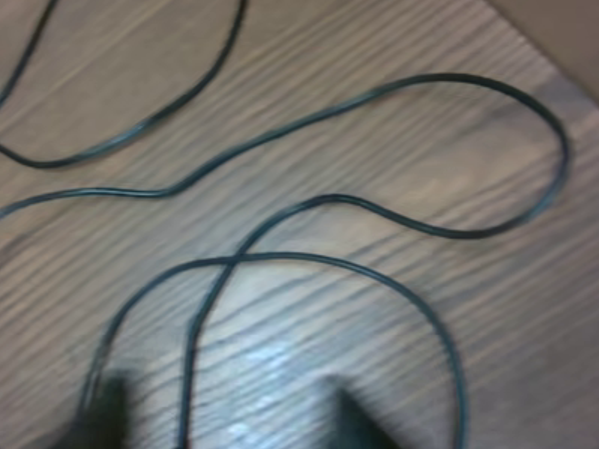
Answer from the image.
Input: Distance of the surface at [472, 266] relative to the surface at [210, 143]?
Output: about 172 mm
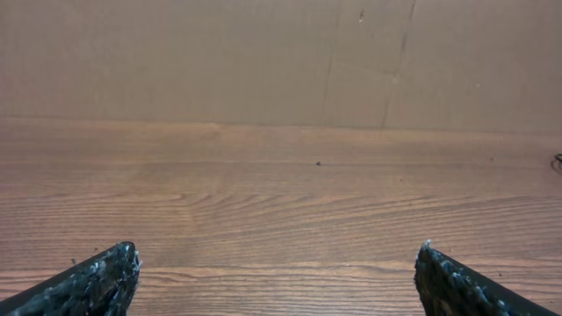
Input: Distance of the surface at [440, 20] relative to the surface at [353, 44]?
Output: about 178 mm
